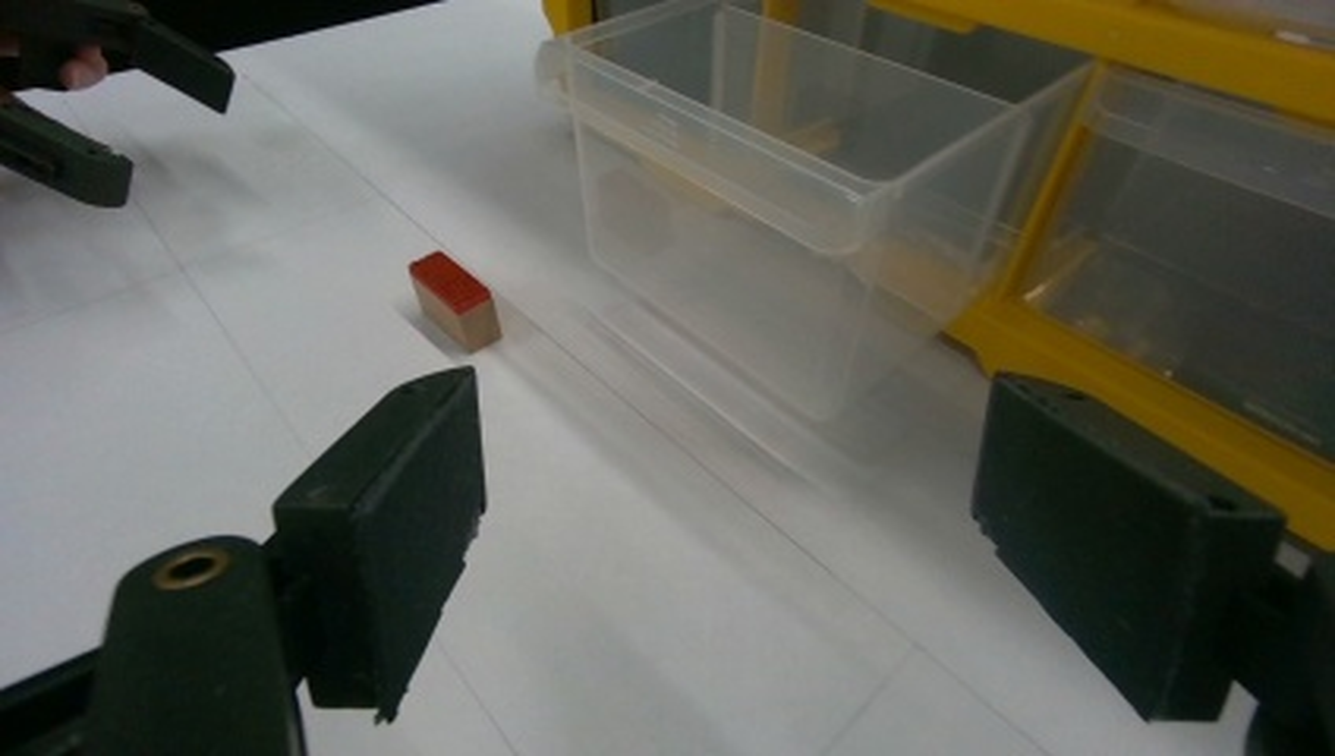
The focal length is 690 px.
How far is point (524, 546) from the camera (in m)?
0.20
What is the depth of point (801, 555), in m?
0.20
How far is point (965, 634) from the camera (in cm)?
18.4
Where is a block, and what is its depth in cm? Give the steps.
Location: (454, 300)
Edge pixels: (416, 262), (496, 342)
Size in the image = √((496 − 416)² + (342 − 262)²) = 113 px
Physical size ≈ 4.2 cm
Depth = focal length × physical size ÷ size in the image = 690 × 4.2 ÷ 113 = 25.6 cm
